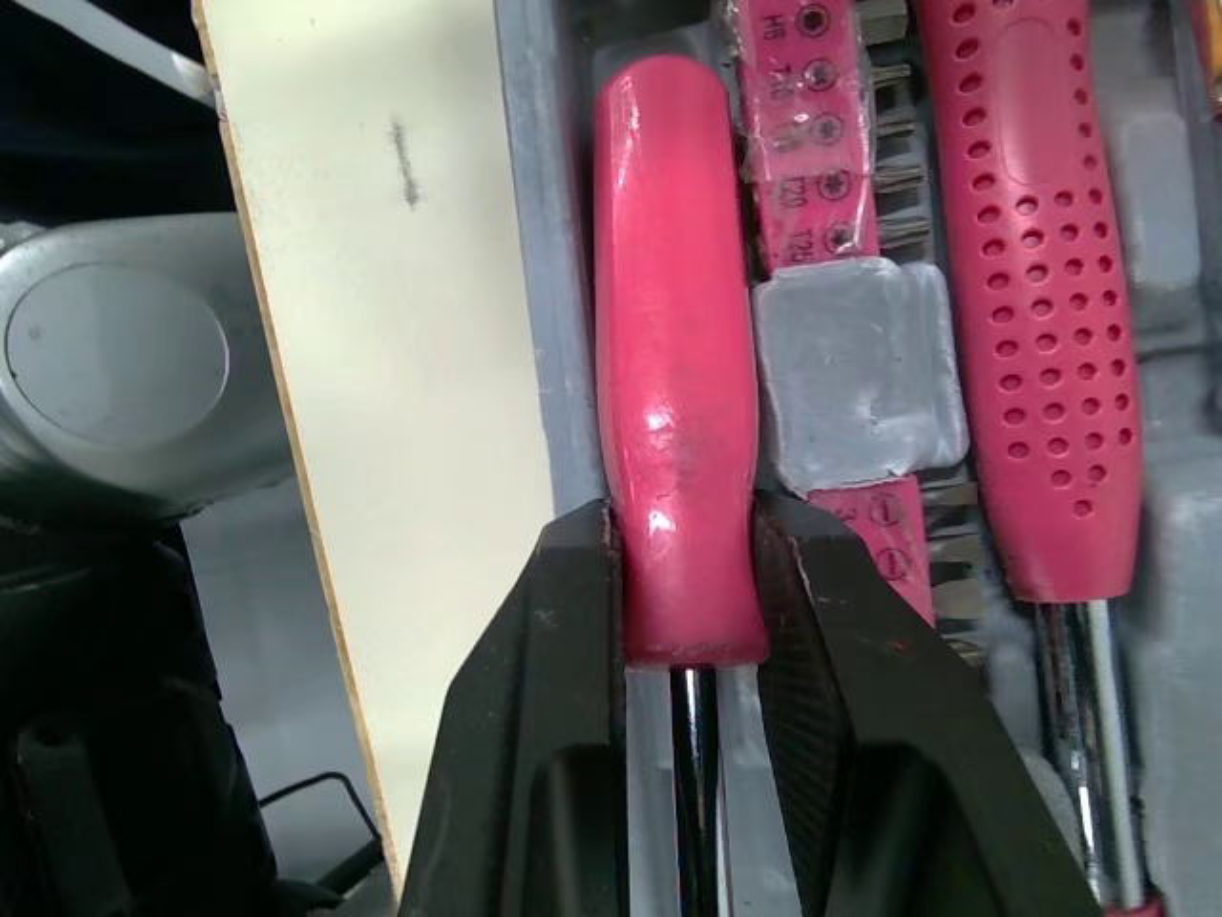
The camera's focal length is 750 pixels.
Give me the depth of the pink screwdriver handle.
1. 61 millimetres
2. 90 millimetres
2
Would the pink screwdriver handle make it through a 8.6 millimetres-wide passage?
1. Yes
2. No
2
